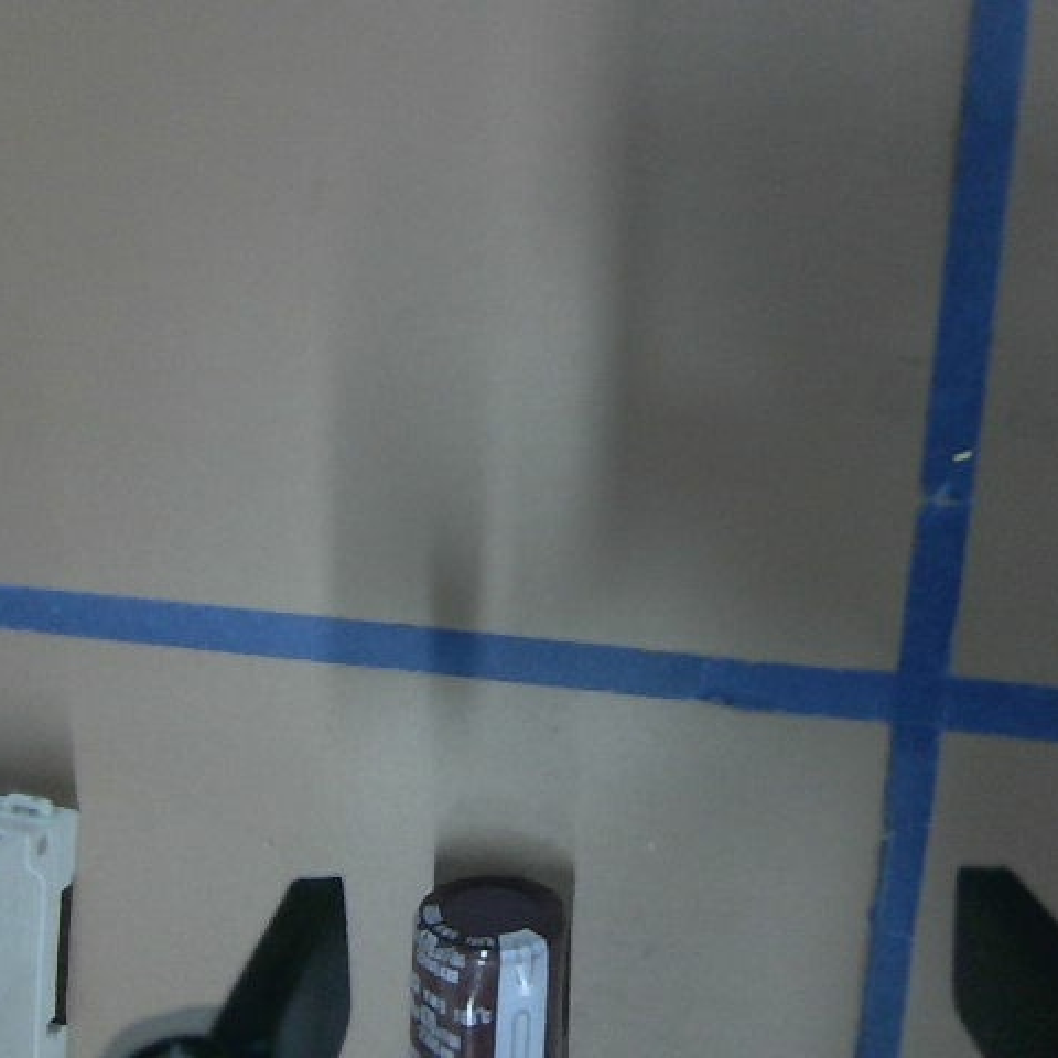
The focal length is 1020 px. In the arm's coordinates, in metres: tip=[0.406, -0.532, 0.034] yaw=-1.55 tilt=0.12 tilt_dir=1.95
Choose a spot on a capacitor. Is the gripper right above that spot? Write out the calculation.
Capacitor: pixel (492, 935)
Going straight down, the gripper lands at: (651, 784)
Gap right in the picture ≈ -0.028 m
Gap up in the picture ≈ -0.020 m
Picture right, in the arm's axes = (cos(yaw), sin(yaw)) = (cos(-1.55), sin(-1.55)) = (0.021, -1.000)
Picture up, in the arm's axes = (-sin(yaw), cos(yaw)) = (1.000, 0.021)
Move = gap right × picture right + gap up × picture up = -0.028 × (0.021, -1.000) + (-0.020) × (1.000, 0.021) = (-0.021, 0.028) m
Goal = tip + move = (0.406, -0.532) + (-0.021, 0.028) = (0.385, -0.504) m
Length of the move = √((-0.021)² + 0.028²) = 0.035 m
Lined up (within 0.02 m)? 0.035 ≥ 0.02, so no
